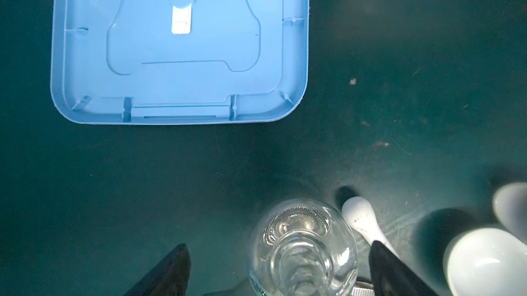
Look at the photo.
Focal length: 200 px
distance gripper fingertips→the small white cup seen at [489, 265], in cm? 18.6 centimetres away.
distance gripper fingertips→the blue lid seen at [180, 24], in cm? 20.0 centimetres away.
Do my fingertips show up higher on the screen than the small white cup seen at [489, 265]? Yes.
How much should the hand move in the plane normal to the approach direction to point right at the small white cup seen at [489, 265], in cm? Go 17.0 centimetres to the right and 6.6 centimetres down.
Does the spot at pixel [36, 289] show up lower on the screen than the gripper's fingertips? Yes.
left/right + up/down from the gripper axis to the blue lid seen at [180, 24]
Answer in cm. Aligning the claw with the blue lid seen at [180, 24] in the tool frame takes 8.9 centimetres to the left and 9.4 centimetres up.
